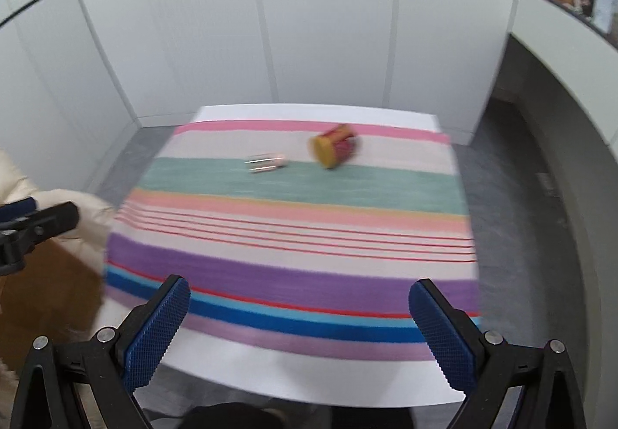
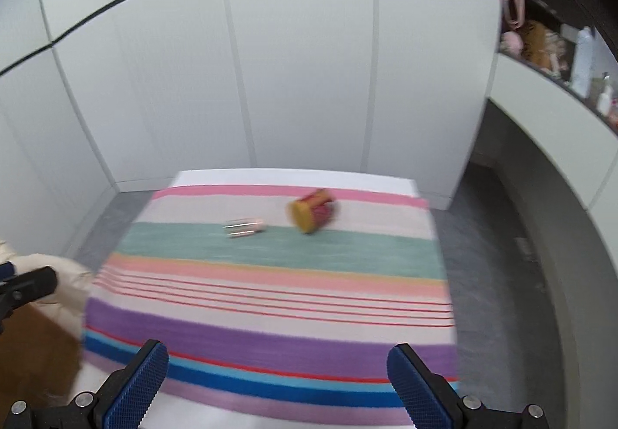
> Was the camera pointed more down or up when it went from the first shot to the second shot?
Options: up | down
up
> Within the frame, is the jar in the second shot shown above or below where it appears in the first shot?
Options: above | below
below
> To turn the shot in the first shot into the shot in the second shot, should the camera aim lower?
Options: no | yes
no
